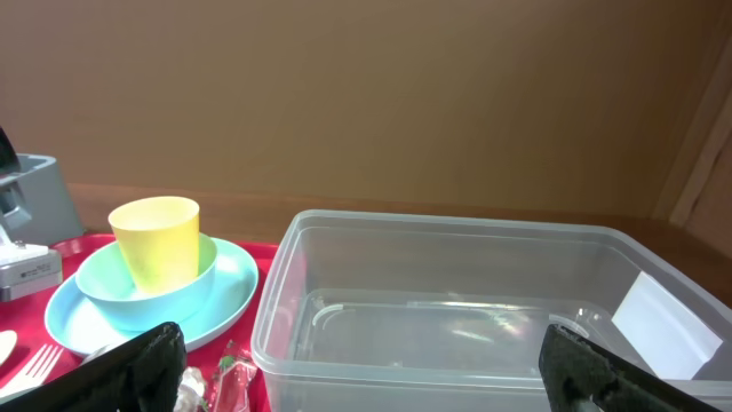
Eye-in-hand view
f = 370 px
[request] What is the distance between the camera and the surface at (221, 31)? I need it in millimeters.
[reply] 523
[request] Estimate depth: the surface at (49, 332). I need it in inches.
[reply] 11.7
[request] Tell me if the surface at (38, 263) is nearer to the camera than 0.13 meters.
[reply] no
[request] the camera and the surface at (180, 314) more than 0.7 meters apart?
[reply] no
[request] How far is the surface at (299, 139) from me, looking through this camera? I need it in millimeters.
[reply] 589
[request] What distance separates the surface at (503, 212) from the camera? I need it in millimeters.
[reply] 616
